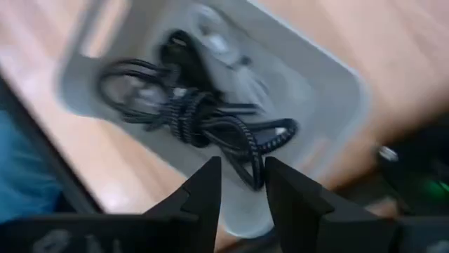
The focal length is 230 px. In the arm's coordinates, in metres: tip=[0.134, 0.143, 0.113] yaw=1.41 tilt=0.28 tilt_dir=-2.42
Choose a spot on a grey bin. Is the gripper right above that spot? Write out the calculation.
Grey bin: pixel (318, 94)
Where the gripper would land: (262, 123)
Error right in the image ≈ 0.052 m
Error up in the image ≈ 0.029 m
Image right, in the arm's axes = (cos(yaw), sin(yaw)) = (cos(1.41), sin(1.41)) = (0.160, 0.987)
Image up, in the arm's axes = (-sin(yaw), cos(yaw)) = (-0.987, 0.160)
Move = error right × image right + error up × image up = 0.052 × (0.160, 0.987) + 0.029 × (-0.987, 0.160) = (-0.020, 0.056) m
New position = tip + move = (0.134, 0.143) + (-0.020, 0.056) = (0.114, 0.199) m
Distance to move = √((-0.020)² + 0.056²) = 0.059 m
Lined up (within 0.02 m)? 0.059 ≥ 0.02, so no
